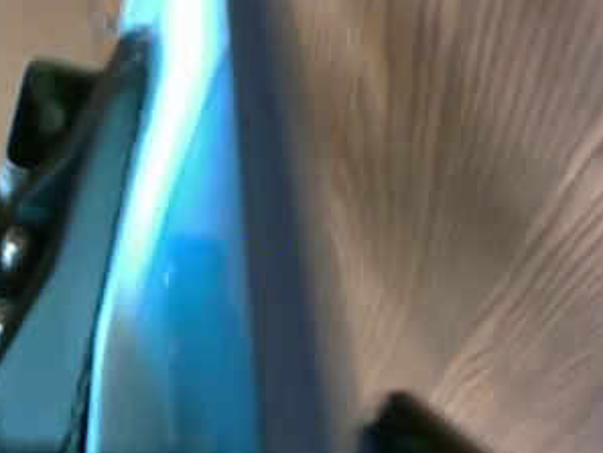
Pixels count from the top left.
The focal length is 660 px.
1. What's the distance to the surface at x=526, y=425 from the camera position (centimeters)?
46.7
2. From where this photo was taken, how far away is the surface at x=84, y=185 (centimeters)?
11.6
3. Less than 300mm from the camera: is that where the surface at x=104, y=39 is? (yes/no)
No.
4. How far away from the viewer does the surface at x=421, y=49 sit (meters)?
0.345
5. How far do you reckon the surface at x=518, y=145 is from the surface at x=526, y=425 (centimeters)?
21.3
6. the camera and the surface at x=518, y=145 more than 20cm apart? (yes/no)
Yes.
